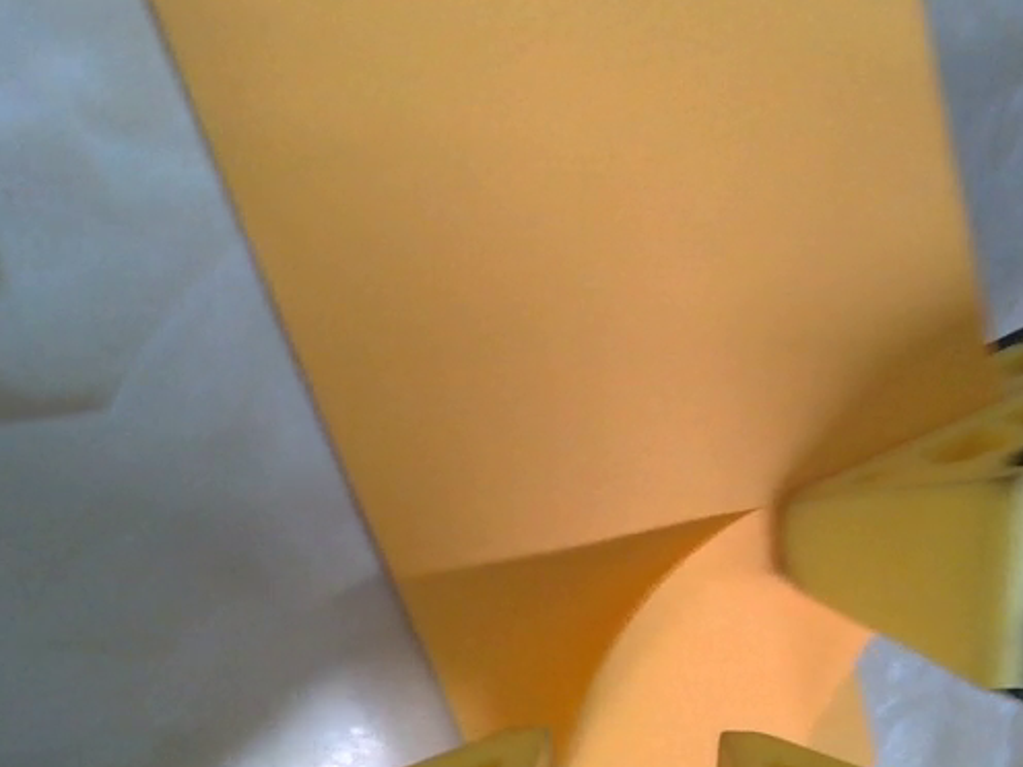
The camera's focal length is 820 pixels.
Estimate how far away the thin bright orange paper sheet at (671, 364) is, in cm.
12.3
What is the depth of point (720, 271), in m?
0.12
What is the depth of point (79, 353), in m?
0.09
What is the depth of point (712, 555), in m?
0.13
